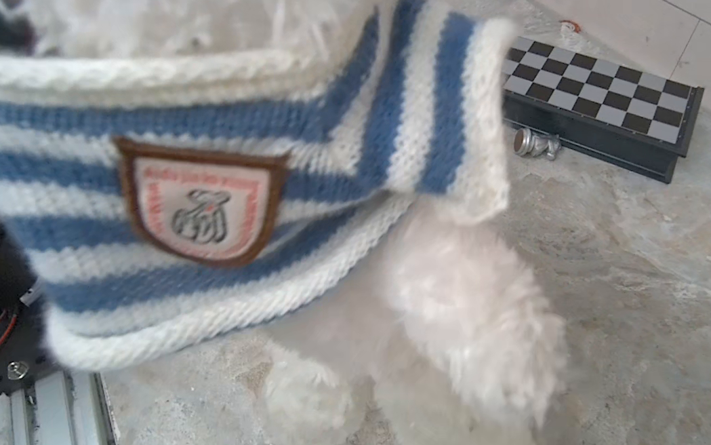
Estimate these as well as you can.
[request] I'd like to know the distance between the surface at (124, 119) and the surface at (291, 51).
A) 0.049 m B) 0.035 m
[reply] B)
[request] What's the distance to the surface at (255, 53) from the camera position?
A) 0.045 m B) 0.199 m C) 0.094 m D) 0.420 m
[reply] C)
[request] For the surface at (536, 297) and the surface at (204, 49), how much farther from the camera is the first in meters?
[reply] 0.025 m.
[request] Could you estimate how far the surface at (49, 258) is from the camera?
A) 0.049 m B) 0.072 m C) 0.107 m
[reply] C)
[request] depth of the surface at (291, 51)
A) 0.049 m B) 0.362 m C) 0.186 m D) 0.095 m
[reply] D)
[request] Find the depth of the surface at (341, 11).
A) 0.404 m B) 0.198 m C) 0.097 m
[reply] C)
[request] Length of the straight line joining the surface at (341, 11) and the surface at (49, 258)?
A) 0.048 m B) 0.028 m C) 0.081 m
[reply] C)
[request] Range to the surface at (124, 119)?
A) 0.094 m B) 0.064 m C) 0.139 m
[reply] A)
